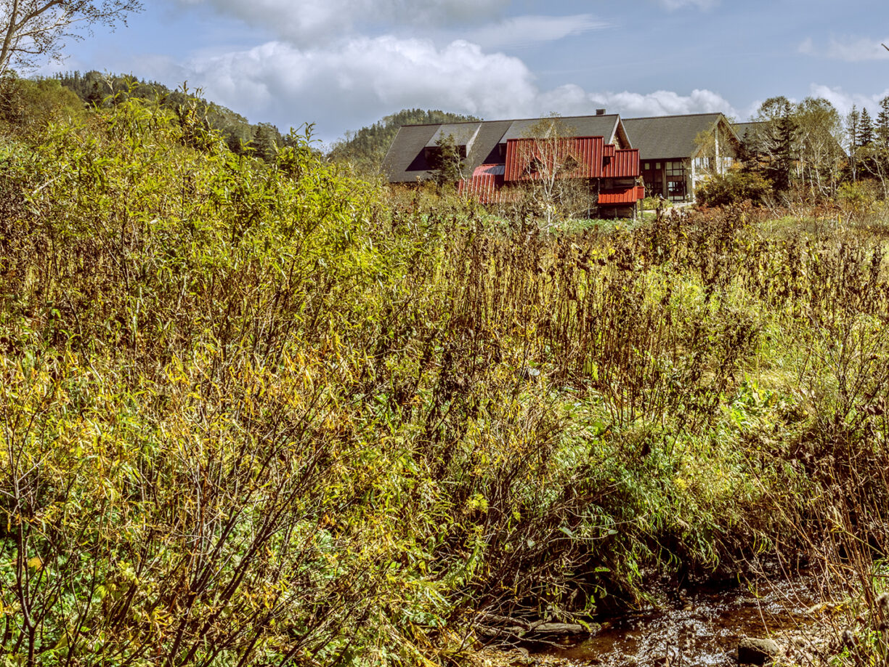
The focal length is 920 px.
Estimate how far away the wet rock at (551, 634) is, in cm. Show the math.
Endpoints: (521, 638), (590, 635)
Physical span ≈ 36.0 cm
Apparent span = √((590 − 521)² + (638 − 635)²) = 69 px
Distance from the camera = focal length × physical span ÷ apparent span = 920 × 36.0 ÷ 69 = 480.0 cm
